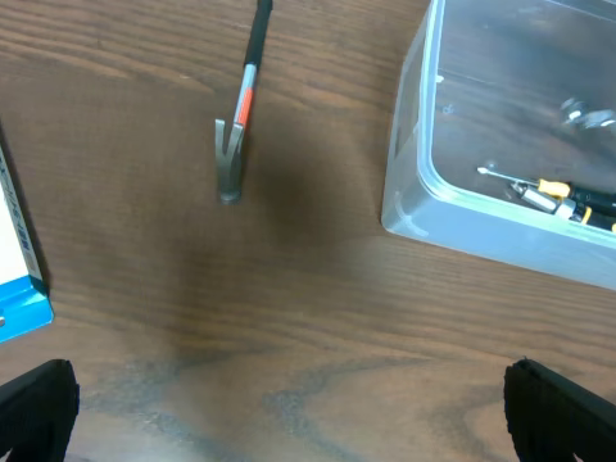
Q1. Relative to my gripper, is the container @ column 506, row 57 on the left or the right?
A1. Confirmed: right.

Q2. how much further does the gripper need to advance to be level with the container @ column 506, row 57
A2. Close to 33.8 centimetres.

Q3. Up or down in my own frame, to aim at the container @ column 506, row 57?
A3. In the picture, up.

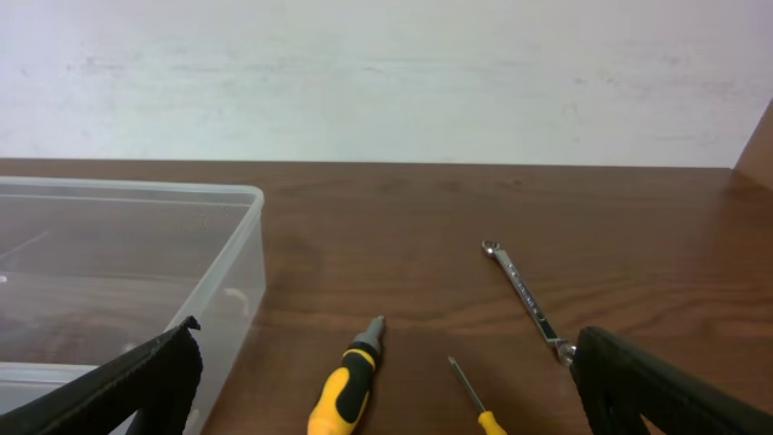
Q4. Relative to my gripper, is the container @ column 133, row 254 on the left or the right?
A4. Confirmed: left.

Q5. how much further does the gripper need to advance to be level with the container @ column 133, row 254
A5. Close to 23.9 centimetres.

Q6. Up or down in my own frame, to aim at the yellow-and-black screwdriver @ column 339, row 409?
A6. In the picture, down.

